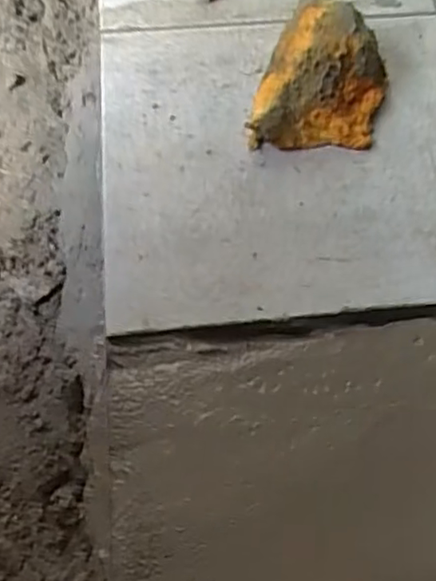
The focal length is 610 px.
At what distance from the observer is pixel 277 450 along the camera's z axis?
47.9cm

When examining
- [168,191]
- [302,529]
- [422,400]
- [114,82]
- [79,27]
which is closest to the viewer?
[302,529]

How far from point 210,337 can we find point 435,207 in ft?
0.869

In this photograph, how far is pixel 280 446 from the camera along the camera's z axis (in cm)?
48.0

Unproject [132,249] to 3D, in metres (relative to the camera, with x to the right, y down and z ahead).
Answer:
(-0.077, -0.034, 0.600)

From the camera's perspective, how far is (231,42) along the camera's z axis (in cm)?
75.1

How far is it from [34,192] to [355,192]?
0.342 metres

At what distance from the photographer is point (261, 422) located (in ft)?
1.623

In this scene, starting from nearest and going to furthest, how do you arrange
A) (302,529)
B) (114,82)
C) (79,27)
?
(302,529) < (114,82) < (79,27)

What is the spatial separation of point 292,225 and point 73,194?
0.774 feet

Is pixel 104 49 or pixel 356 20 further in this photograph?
pixel 104 49

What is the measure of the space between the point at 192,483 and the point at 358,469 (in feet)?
0.441

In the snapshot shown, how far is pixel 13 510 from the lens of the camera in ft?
1.674

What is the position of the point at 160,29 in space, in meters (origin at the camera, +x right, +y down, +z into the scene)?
(-0.060, -0.294, 0.777)

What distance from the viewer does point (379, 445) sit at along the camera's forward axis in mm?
479

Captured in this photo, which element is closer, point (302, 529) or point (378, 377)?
point (302, 529)

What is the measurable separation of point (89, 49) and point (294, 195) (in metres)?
0.326

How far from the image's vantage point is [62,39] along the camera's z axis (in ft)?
2.710

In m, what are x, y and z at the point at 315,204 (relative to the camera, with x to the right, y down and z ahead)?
(0.098, -0.081, 0.615)

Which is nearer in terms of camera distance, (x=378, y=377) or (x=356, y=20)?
(x=378, y=377)

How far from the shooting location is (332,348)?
1.757ft

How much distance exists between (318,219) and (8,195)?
33.9 cm

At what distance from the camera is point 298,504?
45.4 centimetres
